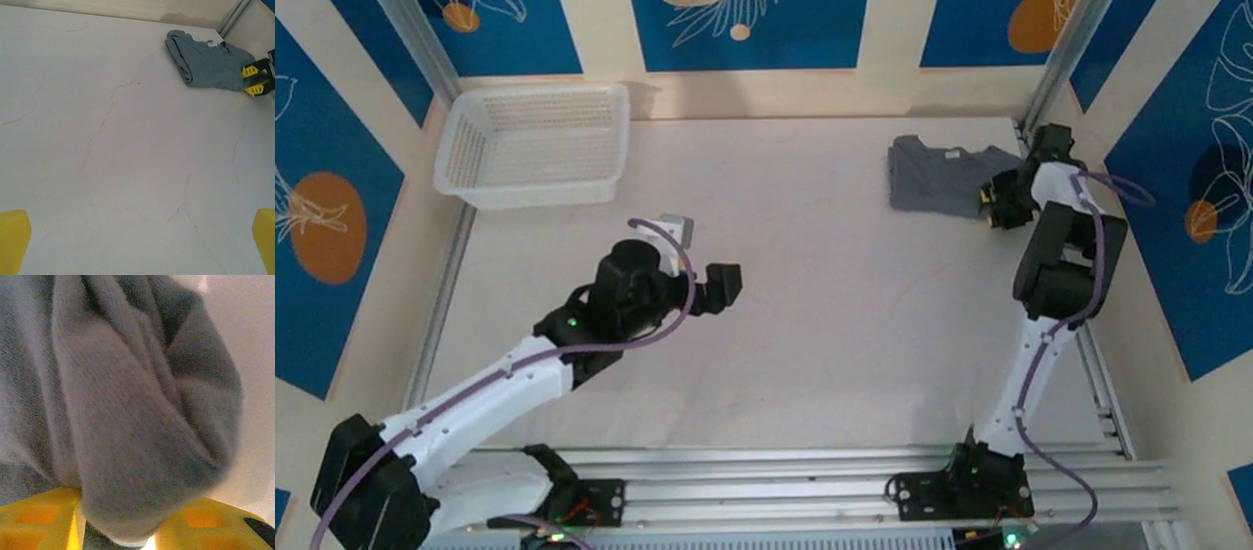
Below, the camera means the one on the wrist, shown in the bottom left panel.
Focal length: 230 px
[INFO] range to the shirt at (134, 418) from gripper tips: 0.05 meters
